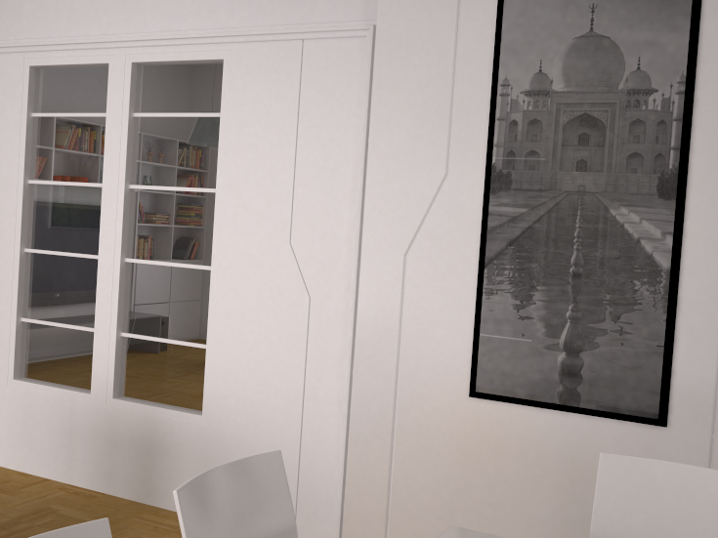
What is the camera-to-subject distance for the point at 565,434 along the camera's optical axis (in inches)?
138

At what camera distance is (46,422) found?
4.94 m

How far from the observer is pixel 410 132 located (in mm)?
3783

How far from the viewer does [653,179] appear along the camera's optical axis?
11.0 feet

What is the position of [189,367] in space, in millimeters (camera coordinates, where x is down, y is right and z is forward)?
(522, -900, 4563)

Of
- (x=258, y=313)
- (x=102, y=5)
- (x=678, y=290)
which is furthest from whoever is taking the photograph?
(x=102, y=5)

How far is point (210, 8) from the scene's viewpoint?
4422 millimetres

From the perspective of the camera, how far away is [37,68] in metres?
5.00

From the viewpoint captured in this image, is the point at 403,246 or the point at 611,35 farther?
the point at 403,246

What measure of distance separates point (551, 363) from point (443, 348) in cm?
46

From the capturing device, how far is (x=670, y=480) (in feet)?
8.39

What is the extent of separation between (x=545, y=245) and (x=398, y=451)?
1114 mm

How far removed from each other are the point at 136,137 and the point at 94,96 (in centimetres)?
39

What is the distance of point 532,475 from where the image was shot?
358 cm

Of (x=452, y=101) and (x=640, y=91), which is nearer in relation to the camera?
(x=640, y=91)

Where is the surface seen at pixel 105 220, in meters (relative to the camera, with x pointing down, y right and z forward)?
(-0.27, -1.40, 4.74)

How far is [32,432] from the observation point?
4.99m

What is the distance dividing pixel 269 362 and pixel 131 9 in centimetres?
206

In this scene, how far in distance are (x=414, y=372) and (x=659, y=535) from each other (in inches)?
57.1

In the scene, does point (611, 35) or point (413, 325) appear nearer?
point (611, 35)

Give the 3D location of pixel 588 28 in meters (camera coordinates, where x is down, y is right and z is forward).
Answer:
(-0.95, 0.91, 3.44)

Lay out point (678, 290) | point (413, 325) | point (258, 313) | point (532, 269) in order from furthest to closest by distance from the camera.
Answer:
point (258, 313)
point (413, 325)
point (532, 269)
point (678, 290)

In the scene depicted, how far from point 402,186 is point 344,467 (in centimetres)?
135
